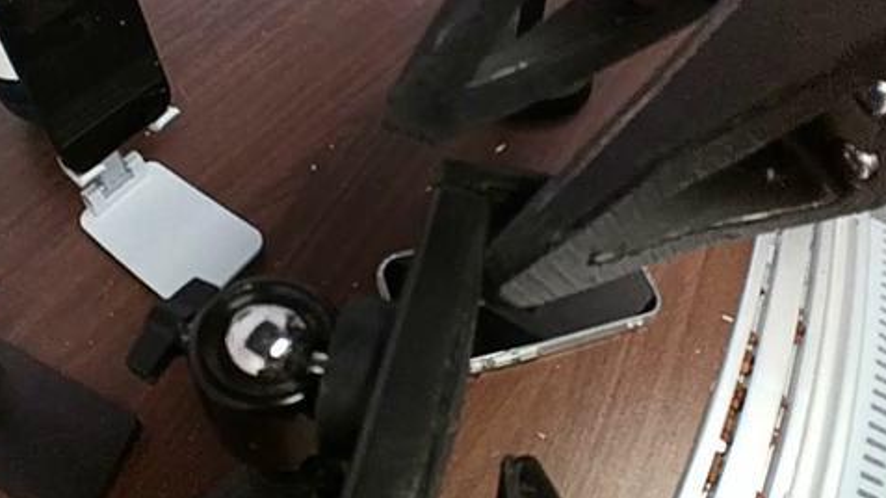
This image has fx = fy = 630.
### If this photo were mirrored left to right, would the white stand @ (169, 233) end up on the right half?
Yes.

### Which side edge, right or left, could the black stand @ (38, 433) reach with the shorter sideways trip?
Left.

